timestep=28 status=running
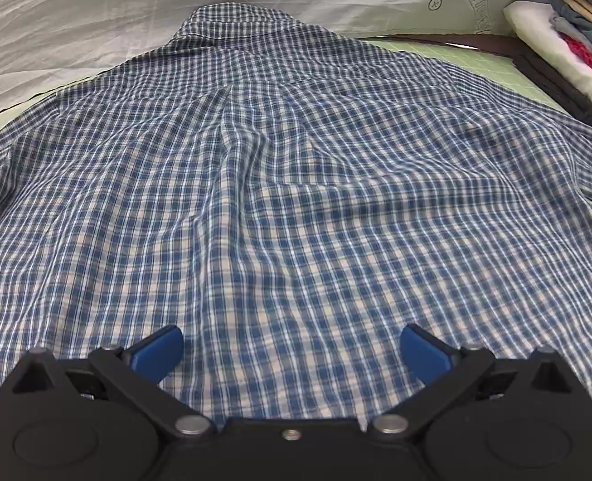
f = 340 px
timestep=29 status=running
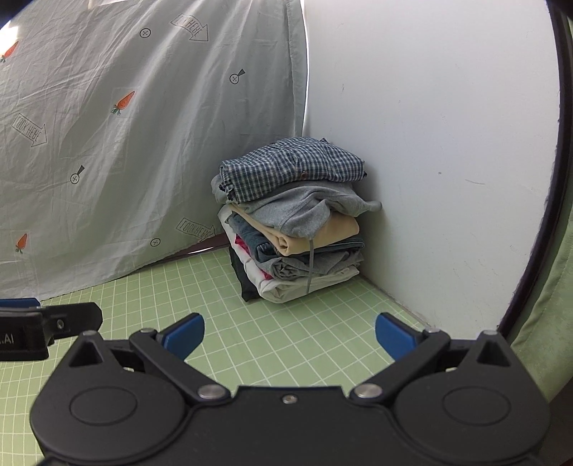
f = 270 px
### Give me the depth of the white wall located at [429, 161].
39.1 cm

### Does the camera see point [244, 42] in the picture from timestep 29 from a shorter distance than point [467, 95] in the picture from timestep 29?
no

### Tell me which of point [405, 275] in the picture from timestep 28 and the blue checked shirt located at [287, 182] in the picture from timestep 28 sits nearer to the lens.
point [405, 275] in the picture from timestep 28

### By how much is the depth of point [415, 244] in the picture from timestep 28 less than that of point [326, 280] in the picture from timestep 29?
34.9 cm

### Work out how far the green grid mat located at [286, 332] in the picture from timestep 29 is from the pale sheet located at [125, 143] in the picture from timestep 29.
57.0 cm

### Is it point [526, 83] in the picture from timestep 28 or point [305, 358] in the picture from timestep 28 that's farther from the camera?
point [526, 83] in the picture from timestep 28

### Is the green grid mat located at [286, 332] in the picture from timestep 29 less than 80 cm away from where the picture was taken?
yes

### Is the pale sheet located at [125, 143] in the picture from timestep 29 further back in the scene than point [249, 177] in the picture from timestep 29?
yes

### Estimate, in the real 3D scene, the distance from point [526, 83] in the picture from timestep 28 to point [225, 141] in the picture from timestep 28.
52.0 cm

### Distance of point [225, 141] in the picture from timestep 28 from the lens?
22.8 cm

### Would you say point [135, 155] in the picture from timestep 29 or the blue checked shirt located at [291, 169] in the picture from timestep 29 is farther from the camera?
point [135, 155] in the picture from timestep 29

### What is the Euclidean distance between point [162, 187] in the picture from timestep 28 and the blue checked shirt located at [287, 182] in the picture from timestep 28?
8.2 cm

